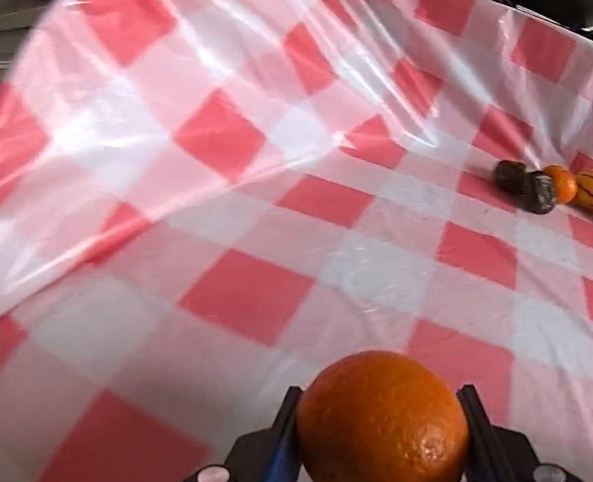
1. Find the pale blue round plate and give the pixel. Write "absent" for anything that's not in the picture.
absent
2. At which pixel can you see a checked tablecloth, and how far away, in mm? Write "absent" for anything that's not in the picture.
column 183, row 229, 254 millimetres
